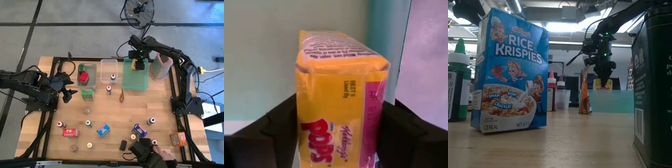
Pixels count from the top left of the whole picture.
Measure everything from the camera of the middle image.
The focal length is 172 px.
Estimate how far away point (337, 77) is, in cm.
7.0
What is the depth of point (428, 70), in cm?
116.2
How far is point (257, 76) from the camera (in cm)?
19.5
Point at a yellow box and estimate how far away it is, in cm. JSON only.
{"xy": [334, 99], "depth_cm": 7.2}
